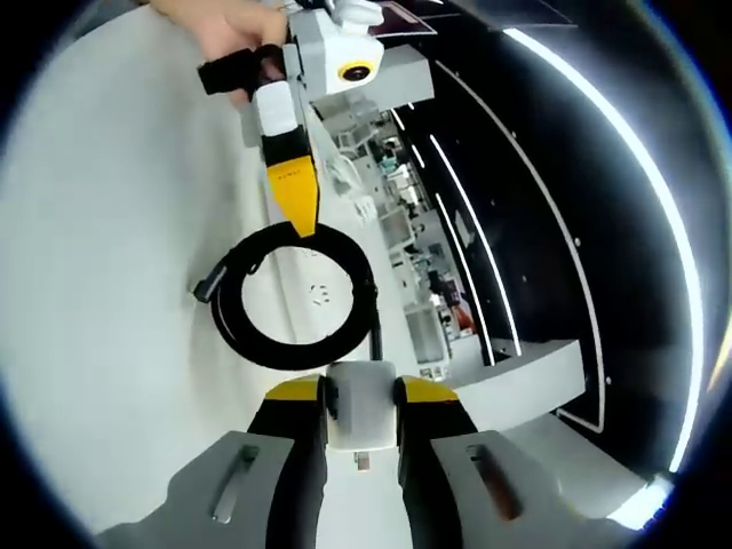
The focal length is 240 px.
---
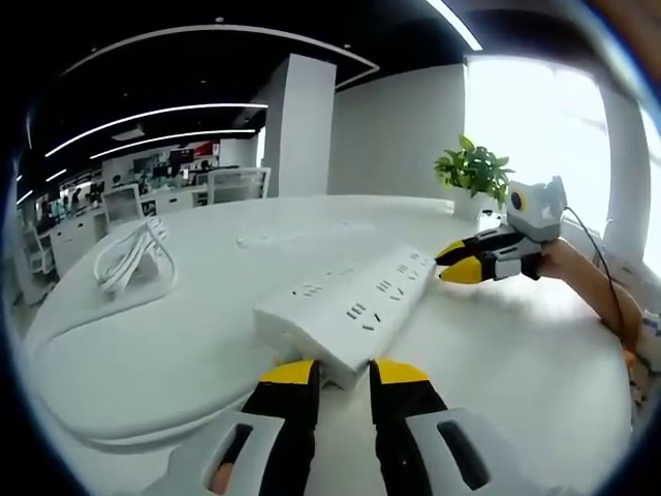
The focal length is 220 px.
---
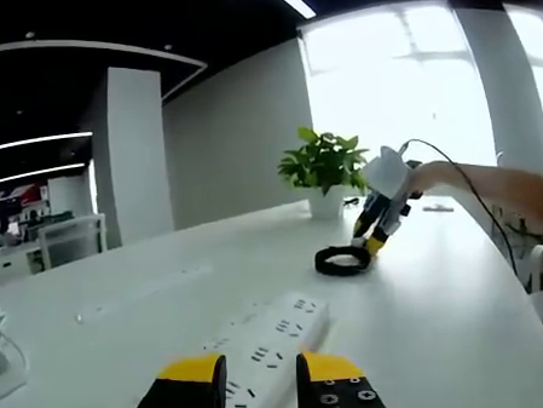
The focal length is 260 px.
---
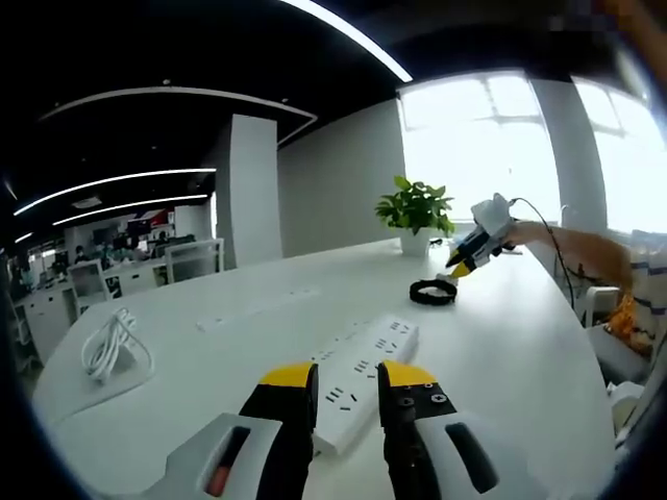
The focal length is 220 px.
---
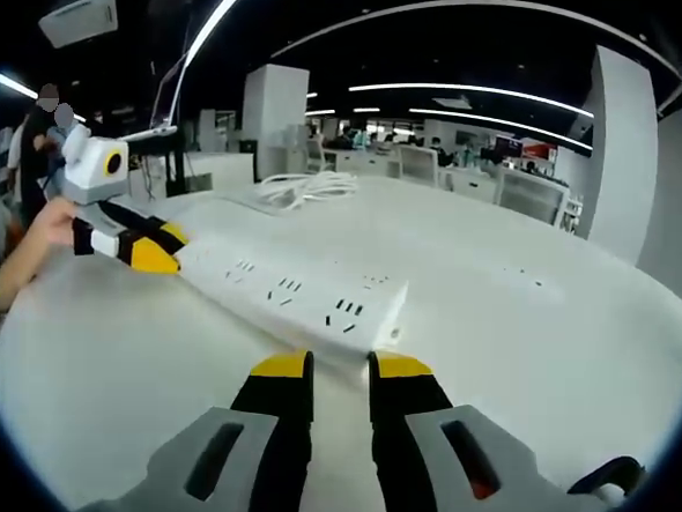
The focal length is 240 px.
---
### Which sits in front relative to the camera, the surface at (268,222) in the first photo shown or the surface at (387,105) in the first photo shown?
the surface at (268,222) in the first photo shown

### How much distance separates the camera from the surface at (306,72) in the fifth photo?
4038mm

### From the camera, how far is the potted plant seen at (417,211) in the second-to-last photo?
862mm

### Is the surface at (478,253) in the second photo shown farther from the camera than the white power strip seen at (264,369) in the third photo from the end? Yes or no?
yes

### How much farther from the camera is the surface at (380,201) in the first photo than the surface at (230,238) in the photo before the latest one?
382mm

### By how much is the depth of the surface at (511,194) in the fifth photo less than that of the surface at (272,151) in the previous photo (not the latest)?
1616mm

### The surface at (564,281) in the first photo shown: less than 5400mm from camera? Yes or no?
yes

